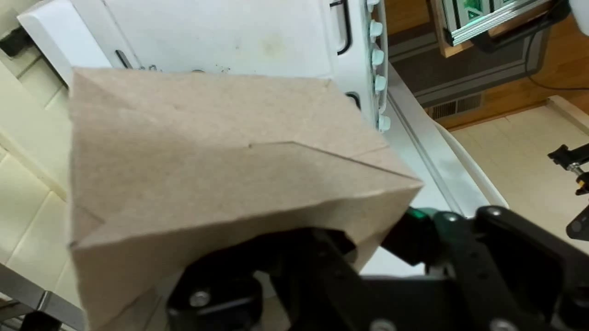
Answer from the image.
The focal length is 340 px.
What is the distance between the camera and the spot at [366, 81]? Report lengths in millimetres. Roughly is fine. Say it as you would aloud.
Eight hundred five millimetres.
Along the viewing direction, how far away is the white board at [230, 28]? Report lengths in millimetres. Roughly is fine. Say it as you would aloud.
Six hundred thirty-six millimetres.
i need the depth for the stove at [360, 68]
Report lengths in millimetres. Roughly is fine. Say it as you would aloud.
Seven hundred eighty-two millimetres.
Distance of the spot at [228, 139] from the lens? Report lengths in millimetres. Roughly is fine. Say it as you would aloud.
One hundred twenty-three millimetres.
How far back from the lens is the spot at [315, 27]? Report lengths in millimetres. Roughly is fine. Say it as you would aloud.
Six hundred fifty-three millimetres.
